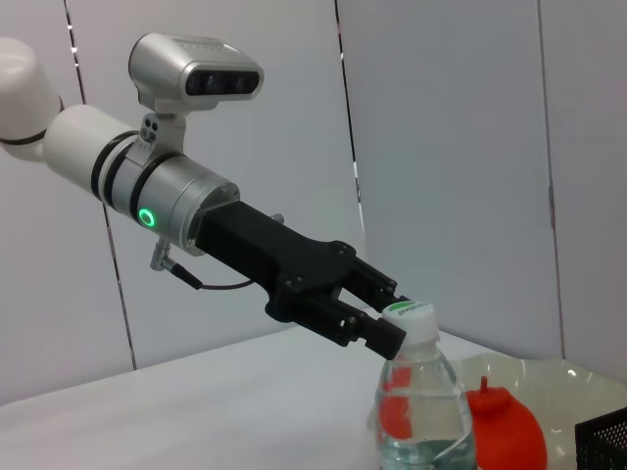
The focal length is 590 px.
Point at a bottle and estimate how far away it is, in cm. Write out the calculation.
Position in the image: (423, 420)
Edge pixels: (379, 385), (459, 385)
Span in pixels = 459 − 379 = 80 px
True span ≈ 5.0 cm
Depth = focal length × true span ÷ span in pixels = 590 × 5.0 ÷ 80 = 36.9 cm
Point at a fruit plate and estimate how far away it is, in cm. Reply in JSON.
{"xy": [564, 396], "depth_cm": 55.0}
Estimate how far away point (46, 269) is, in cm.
82.3
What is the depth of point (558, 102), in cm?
61.8
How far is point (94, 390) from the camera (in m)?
0.81
